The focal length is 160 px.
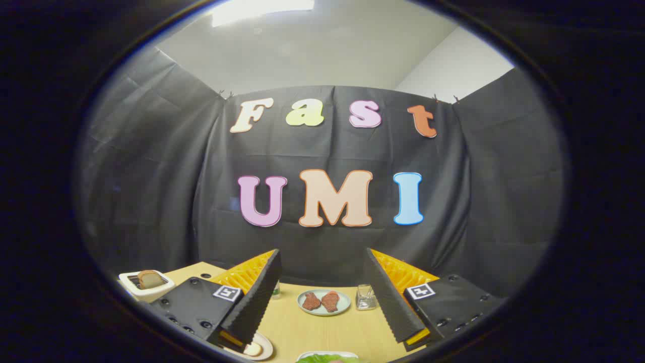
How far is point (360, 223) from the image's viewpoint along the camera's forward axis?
2.480 feet

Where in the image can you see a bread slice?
[252, 349]

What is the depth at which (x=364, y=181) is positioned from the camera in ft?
2.592

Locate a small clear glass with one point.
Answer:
[365, 297]

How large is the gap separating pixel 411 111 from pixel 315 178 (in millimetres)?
818

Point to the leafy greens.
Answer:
(325, 359)

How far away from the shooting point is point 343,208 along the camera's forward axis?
2.545 feet

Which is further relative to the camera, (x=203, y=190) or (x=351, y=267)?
(x=203, y=190)

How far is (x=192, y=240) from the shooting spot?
0.732m

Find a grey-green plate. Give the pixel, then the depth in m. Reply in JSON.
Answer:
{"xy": [323, 308], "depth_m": 0.441}

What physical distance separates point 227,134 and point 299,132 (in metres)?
0.517

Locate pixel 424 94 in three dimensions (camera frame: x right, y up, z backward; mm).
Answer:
(1094, 1214, -1320)

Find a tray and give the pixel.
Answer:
[305,355]

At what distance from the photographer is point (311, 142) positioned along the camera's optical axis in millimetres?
850

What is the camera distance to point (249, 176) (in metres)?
0.838

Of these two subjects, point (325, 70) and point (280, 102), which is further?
point (325, 70)

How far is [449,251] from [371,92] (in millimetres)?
1275

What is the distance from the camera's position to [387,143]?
0.835 m

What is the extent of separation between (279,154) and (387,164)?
0.575 metres

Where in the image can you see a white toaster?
(146,287)

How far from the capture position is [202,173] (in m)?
0.844

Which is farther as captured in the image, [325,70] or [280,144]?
[325,70]

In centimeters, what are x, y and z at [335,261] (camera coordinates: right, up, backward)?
(4.4, -41.0, -73.4)
